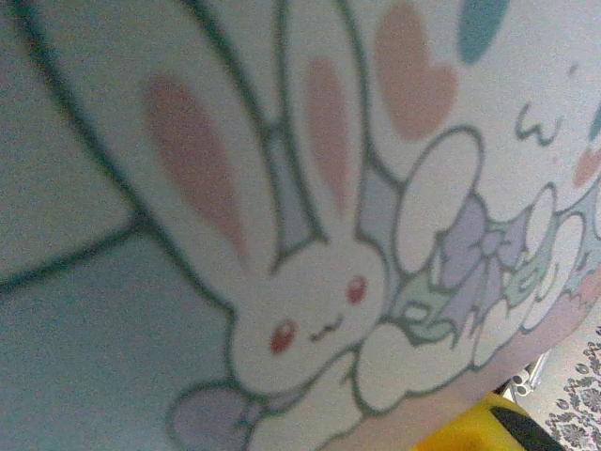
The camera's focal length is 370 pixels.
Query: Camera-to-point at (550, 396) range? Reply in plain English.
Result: 53 centimetres, roughly.
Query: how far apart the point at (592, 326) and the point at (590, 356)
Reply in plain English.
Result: My estimate is 4 centimetres.
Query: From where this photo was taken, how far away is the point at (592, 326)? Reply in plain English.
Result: Maybe 50 centimetres.
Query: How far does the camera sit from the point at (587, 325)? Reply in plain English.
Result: About 50 centimetres from the camera.
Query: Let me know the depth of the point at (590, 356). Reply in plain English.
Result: 50 centimetres.
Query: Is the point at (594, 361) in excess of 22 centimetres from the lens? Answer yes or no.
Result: yes
